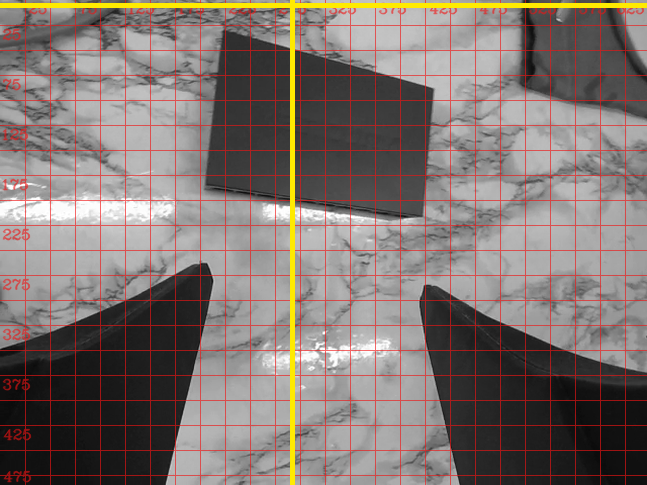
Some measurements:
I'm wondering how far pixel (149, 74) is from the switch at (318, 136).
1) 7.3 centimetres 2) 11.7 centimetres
2) 11.7 centimetres
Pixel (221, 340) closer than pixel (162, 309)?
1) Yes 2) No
2) No
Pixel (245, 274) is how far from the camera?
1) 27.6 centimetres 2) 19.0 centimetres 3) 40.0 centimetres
1) 27.6 centimetres
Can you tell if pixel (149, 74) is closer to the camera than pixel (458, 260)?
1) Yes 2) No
1) Yes
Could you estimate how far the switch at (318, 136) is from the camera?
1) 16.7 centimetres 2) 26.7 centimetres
2) 26.7 centimetres
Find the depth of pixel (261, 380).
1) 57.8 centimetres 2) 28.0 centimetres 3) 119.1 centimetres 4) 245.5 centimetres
2) 28.0 centimetres
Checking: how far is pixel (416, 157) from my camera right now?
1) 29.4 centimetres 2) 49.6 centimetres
1) 29.4 centimetres
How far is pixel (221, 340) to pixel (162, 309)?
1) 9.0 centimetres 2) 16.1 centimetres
2) 16.1 centimetres
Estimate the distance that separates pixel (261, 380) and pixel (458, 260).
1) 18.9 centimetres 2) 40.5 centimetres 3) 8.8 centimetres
1) 18.9 centimetres
